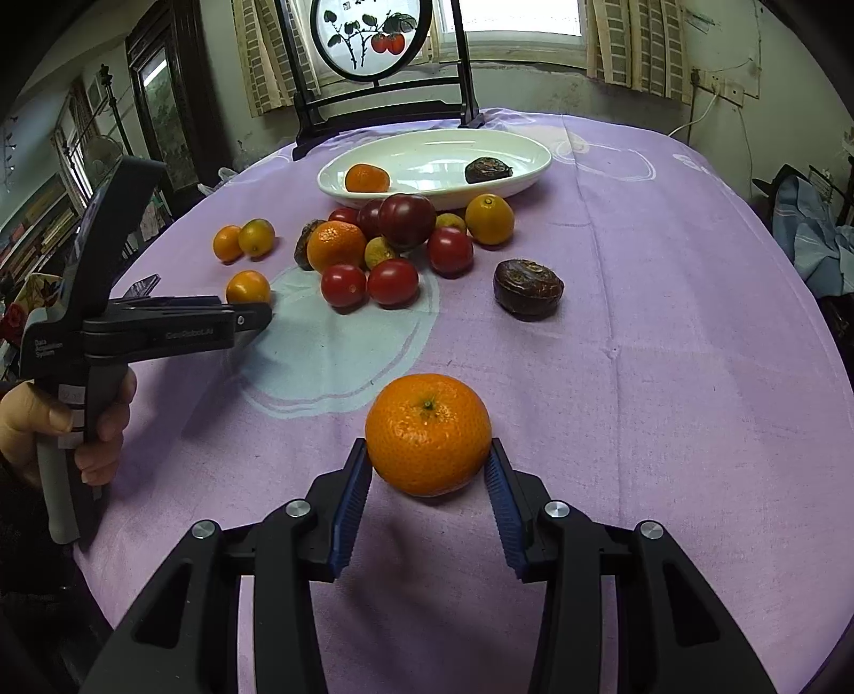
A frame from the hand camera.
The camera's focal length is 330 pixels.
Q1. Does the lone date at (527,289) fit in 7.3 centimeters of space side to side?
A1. Yep.

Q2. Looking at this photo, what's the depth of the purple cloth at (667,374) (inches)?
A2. 5.6 inches.

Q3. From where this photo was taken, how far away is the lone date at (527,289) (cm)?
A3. 17.2 centimeters.

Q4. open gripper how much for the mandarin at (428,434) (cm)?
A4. 4.1 centimeters.

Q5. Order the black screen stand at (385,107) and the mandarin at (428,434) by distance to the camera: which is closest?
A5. The mandarin.

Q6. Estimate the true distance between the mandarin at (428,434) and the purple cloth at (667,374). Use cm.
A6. 13.8 centimeters.

